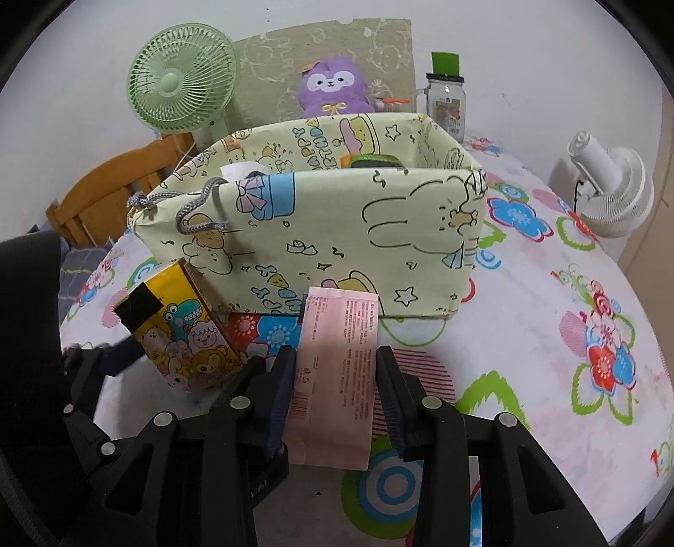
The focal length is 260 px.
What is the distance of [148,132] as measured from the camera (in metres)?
0.48

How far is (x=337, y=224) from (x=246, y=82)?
1.932ft

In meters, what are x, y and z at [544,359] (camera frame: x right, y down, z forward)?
(0.135, 0.046, 0.122)

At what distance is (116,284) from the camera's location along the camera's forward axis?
0.786 feet

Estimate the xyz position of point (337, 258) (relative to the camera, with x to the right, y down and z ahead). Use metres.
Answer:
(0.001, -0.014, 0.123)

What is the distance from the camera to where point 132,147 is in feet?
1.65

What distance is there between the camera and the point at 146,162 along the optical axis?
1.716 ft

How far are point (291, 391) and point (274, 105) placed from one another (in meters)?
0.61

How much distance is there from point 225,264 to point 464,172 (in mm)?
127

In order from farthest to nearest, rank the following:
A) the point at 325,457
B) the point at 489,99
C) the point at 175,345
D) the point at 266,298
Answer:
the point at 489,99
the point at 266,298
the point at 175,345
the point at 325,457

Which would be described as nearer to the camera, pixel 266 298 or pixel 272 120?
pixel 266 298

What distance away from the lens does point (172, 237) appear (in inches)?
4.73

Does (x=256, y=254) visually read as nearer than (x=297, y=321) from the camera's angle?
Yes

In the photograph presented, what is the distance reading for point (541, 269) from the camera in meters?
0.17

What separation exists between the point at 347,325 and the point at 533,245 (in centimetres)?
20.2

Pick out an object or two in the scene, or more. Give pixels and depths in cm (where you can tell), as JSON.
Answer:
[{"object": "pale green fabric basket", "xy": [337, 236], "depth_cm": 11.3}, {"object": "flowered cloth", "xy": [548, 295], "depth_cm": 15.3}, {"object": "white fan", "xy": [615, 189]}, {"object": "green desk fan", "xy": [181, 88]}, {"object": "green lid", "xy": [445, 64]}, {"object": "pink tissue pack", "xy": [337, 375], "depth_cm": 11.4}]

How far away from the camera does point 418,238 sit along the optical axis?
10.8 cm

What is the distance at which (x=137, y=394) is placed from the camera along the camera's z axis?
0.462 ft
